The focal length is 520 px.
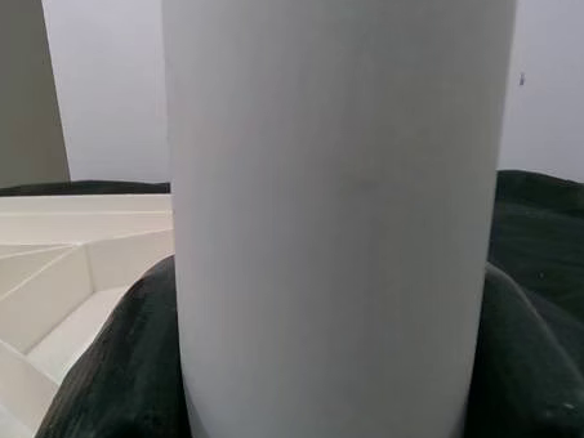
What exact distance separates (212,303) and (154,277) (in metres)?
0.021

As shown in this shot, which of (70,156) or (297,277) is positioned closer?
(297,277)

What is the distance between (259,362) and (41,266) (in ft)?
1.087

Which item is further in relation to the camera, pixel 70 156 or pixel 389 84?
pixel 70 156

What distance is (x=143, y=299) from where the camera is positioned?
68mm

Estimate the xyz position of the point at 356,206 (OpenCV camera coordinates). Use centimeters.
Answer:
(0.6, -0.1, 5.3)

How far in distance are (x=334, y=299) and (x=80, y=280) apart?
341mm

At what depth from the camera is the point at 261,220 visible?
5.3 centimetres

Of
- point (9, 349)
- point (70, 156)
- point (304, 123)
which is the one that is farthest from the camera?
point (70, 156)

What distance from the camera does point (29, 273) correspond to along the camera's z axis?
1.105ft

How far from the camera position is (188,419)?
61 mm

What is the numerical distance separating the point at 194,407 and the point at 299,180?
3.0cm

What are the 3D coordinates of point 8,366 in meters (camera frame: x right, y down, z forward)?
(-0.134, 0.070, 0.238)

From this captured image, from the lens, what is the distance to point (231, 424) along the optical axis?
5.8 cm

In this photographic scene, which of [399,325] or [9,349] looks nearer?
[399,325]

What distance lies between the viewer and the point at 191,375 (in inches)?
2.35

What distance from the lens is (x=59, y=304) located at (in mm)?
331

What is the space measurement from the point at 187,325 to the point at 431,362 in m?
0.027

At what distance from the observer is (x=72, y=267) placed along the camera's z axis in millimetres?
350

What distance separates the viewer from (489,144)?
58mm

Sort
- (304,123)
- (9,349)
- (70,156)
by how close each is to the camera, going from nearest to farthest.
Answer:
(304,123) < (9,349) < (70,156)

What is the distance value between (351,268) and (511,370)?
0.023m

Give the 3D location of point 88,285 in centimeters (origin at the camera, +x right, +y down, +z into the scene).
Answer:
(-14.7, 4.8, 36.6)
